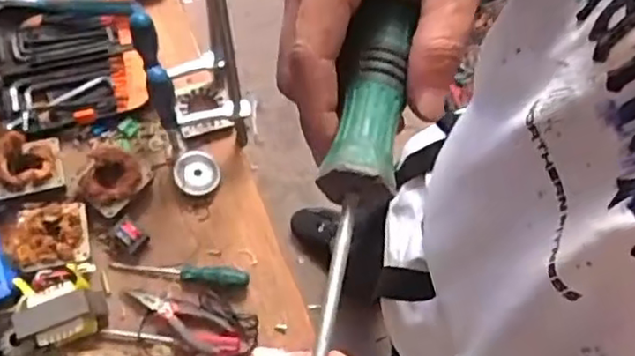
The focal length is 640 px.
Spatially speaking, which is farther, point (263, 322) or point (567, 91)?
point (263, 322)

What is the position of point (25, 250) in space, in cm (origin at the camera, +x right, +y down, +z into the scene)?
(-36.0, 9.0, 78.9)

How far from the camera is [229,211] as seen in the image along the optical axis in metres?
0.875

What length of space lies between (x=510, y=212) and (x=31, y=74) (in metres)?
0.754

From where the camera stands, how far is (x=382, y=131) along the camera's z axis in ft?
0.769

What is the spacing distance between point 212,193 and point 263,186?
77.5 cm

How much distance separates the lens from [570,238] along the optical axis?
33.6cm

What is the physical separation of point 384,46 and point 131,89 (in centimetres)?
73.3

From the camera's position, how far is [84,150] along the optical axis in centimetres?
89.1

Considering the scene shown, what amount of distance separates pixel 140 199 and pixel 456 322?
1.712 feet

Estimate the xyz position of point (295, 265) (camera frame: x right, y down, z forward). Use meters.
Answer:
(-0.052, 0.213, 1.552)

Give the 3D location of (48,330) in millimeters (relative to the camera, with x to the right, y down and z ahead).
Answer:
(-311, 177, 742)

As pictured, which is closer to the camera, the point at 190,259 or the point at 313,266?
the point at 190,259

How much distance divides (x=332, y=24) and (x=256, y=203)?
67.1 cm

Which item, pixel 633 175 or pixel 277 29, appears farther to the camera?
pixel 277 29

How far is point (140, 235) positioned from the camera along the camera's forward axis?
825mm

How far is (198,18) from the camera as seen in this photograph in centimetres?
188.6

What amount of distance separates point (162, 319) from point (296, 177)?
905 millimetres

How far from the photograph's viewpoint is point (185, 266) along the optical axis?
32.96 inches

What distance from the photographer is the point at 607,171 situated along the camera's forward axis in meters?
0.317

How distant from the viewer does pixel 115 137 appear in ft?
2.954

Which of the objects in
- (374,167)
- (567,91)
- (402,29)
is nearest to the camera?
(374,167)

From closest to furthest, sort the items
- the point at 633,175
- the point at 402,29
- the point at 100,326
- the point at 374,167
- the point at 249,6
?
the point at 374,167
the point at 402,29
the point at 633,175
the point at 100,326
the point at 249,6
